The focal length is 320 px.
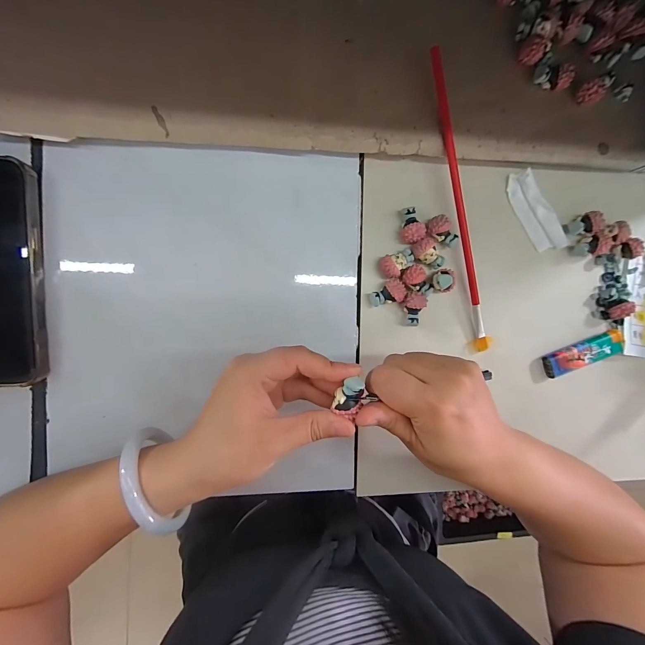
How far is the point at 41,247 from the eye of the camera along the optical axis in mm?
238

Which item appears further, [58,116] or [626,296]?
[626,296]

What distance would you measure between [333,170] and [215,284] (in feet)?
0.457

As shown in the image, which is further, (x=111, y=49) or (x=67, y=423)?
(x=67, y=423)

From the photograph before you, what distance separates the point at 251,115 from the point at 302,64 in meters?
0.057

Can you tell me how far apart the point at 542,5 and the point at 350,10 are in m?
0.157

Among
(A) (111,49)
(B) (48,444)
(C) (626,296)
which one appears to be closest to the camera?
(A) (111,49)

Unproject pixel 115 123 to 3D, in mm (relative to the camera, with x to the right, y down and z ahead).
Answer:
(-151, -145, 232)

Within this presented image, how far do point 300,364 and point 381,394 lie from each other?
0.167 ft

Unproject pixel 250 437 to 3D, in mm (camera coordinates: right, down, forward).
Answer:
(-40, 63, 174)

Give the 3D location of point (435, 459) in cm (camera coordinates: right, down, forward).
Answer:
(6.9, 8.4, 19.4)

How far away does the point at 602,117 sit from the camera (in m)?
0.282

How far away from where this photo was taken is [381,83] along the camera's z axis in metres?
0.255

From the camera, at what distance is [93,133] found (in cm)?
23.2

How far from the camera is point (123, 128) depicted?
233 millimetres

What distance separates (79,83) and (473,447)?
35.7cm

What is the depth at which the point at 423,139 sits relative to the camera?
0.258 meters

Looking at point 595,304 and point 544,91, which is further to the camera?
point 595,304

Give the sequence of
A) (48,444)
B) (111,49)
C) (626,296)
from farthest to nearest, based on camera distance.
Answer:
(626,296)
(48,444)
(111,49)

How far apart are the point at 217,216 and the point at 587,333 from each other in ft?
1.173

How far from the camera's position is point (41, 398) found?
24.8 cm

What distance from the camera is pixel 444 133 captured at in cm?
25.7

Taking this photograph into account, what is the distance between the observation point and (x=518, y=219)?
291mm
